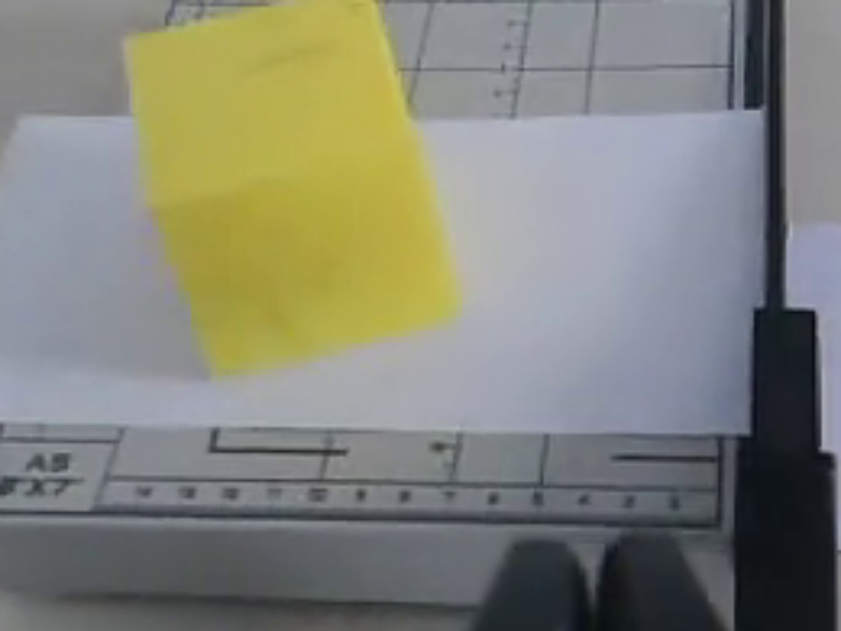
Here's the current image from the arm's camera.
Give me the width of the cube, please.
Answer:
5.8 centimetres
Can you estimate how long the cube is?
Answer:
8.3 centimetres
Please determine how far apart the paper seen at column 839, row 266 and the cube seen at column 292, row 202 are.
Answer:
16.3 centimetres
